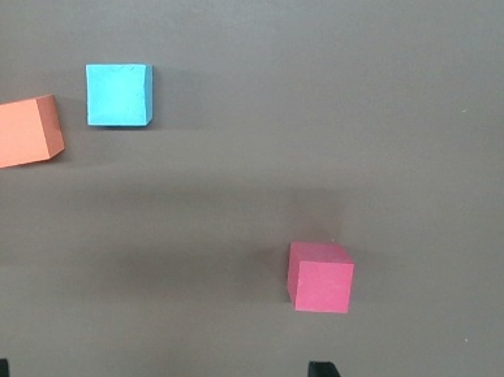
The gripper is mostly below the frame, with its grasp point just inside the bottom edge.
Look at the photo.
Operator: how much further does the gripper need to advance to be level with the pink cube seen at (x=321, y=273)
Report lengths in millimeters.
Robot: The pink cube seen at (x=321, y=273) lies ahead of the gripper tips, along the gripper axis, by 373 millimeters.
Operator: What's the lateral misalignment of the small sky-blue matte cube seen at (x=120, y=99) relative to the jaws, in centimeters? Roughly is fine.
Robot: The side offset from the fingertips to the small sky-blue matte cube seen at (x=120, y=99) works out to 6 centimeters to the left.
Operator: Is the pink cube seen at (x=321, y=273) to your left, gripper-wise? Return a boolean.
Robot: False
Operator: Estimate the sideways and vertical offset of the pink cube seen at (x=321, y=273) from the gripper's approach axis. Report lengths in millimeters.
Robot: The alignment correction needed for the pink cube seen at (x=321, y=273) in the tool frame is 147 millimeters to the right and 69 millimeters down.
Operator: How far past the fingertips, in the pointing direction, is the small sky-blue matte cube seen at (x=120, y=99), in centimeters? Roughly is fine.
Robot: To be level with the small sky-blue matte cube seen at (x=120, y=99), the gripper must still advance 34 centimeters.
